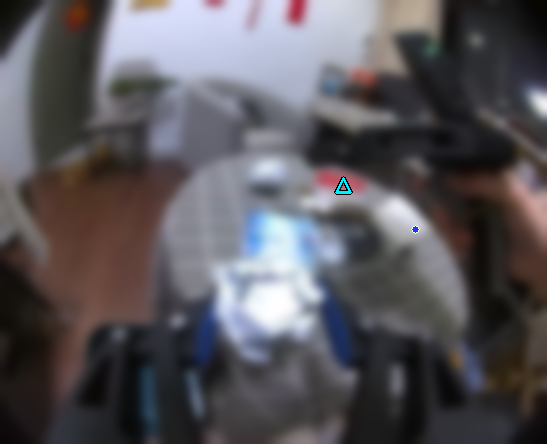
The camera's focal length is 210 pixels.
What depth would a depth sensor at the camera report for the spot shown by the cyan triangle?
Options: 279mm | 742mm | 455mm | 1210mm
279mm

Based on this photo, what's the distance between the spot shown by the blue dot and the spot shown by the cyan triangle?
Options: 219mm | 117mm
117mm

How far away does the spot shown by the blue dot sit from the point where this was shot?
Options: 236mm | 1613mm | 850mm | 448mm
236mm

